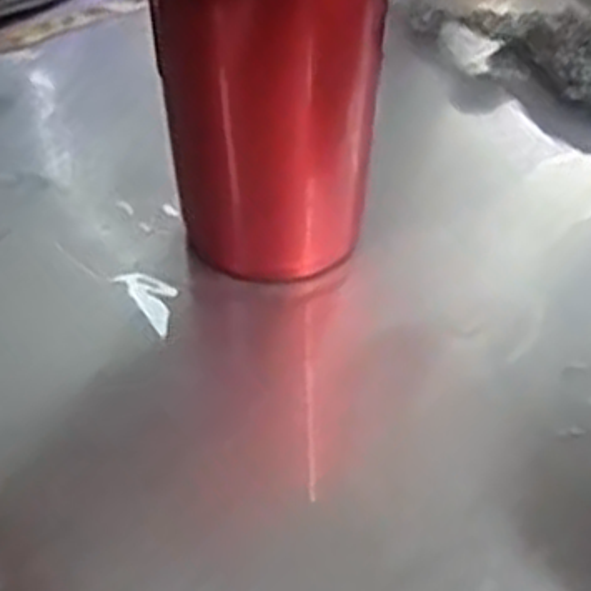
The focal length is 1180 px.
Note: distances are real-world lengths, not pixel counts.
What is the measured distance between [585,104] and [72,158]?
0.237 meters

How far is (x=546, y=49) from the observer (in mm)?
557

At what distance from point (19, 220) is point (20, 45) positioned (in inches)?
4.99

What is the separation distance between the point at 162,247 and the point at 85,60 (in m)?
0.128

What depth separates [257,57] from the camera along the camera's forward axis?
1.369 feet

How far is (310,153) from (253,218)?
3.9 centimetres

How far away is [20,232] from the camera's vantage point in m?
0.498

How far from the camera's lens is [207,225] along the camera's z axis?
0.478m

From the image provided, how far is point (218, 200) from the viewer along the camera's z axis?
0.468 metres

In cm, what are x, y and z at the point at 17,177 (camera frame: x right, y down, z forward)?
(-12.3, -5.2, 52.1)

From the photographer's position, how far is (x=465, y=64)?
0.591 meters

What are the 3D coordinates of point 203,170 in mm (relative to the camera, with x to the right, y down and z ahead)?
(-36, -49, 461)

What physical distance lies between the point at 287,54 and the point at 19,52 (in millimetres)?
219

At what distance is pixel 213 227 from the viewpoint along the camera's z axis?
477 millimetres

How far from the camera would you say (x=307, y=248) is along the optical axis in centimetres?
47.6

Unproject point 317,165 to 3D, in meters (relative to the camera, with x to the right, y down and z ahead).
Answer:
(0.008, -0.050, 0.451)

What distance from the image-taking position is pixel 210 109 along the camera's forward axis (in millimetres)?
439
